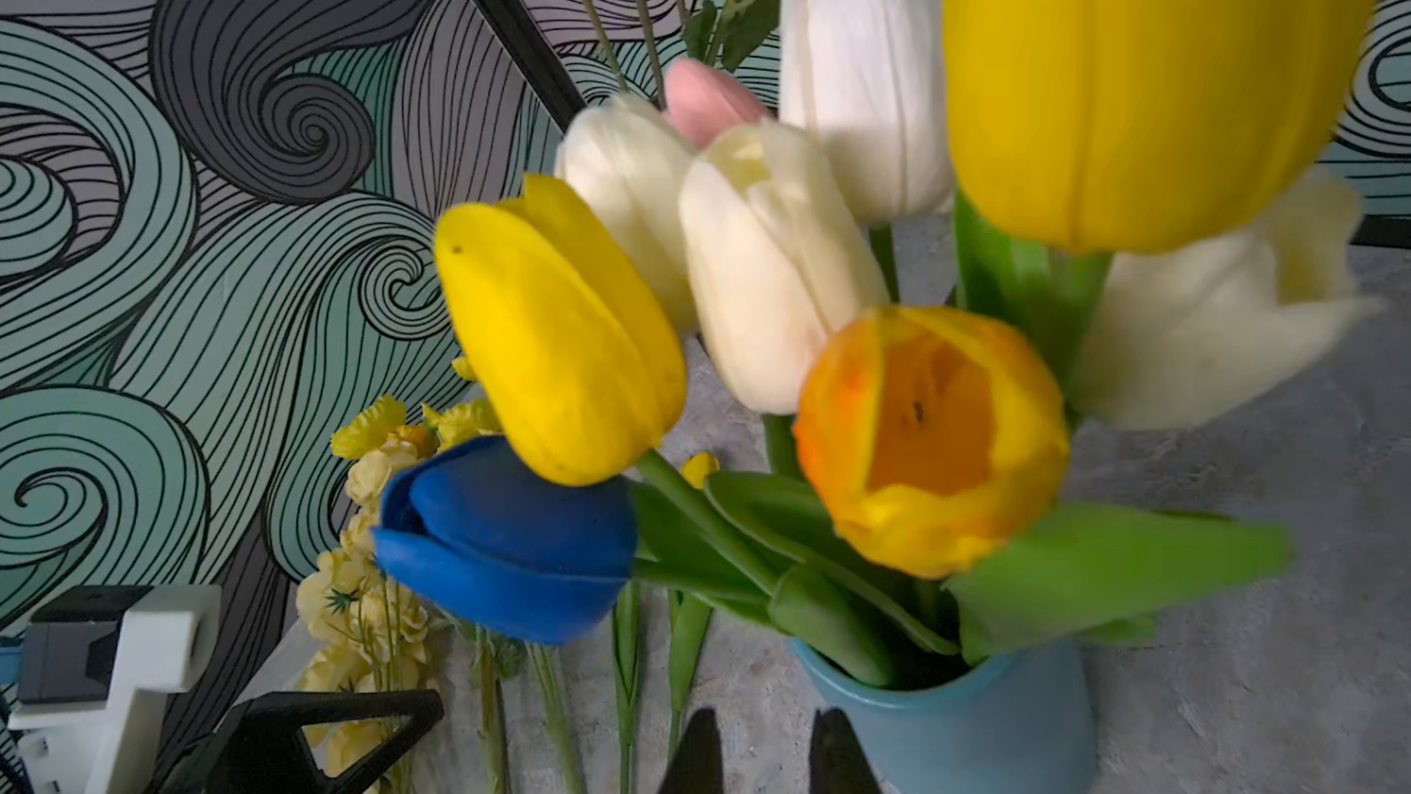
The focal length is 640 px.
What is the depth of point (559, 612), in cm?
10.7
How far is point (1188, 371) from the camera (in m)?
0.078
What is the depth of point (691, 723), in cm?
9.2
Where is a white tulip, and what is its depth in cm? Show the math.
Location: (786, 278)
Edge pixels: (696, 303), (854, 226)
Apparent size = √((854 - 696)² + (303 - 226)²) = 176 px
Actual size ≈ 2.5 cm
Depth = focal length · actual size / apparent size = 640 · 2.5 / 176 = 9.1 cm
